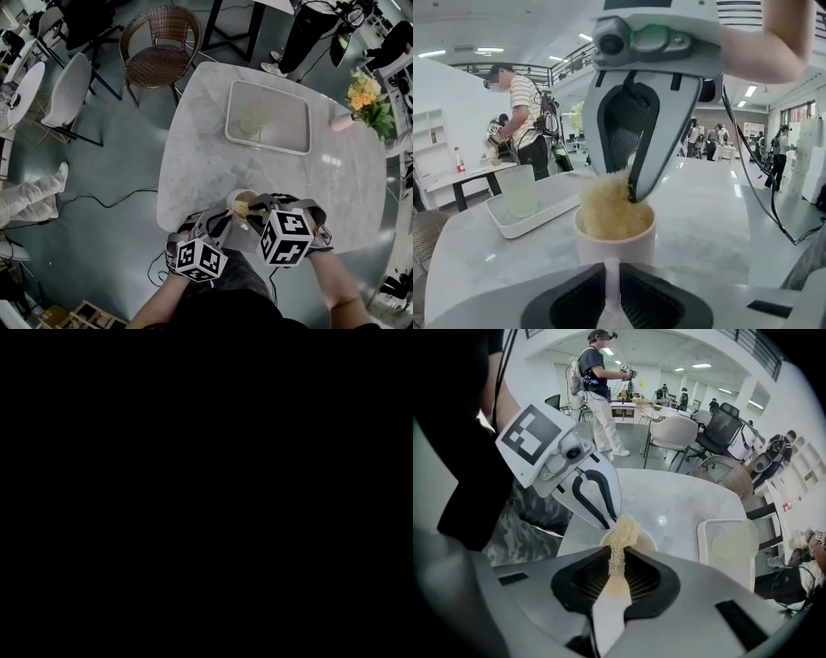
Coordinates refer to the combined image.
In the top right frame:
Of the pair the spot at pixel column 702, row 205 and the sponge at column 610, row 207, the one farther out is the spot at pixel column 702, row 205.
From the viewpoint of this photo, the cup at column 614, row 244 is 10.4 centimetres away.
Seen from the camera, of the spot at pixel column 556, row 266 and the spot at pixel column 580, row 61 the further one is the spot at pixel column 580, row 61.
The straight-line distance between the spot at pixel column 702, row 205 and the cup at column 614, row 244 is 30.4 centimetres.
The depth of the spot at pixel column 682, row 205 is 32.8 centimetres.
Measured point to point, the sponge at column 610, row 207 and the spot at pixel column 521, row 126 are 128.6 centimetres apart.
Subtracting the depth of the spot at pixel column 521, row 126 from that of the spot at pixel column 560, row 91 gives 349.8 centimetres.
The spot at pixel column 570, row 207 has a depth from the camera of 31.7 centimetres.
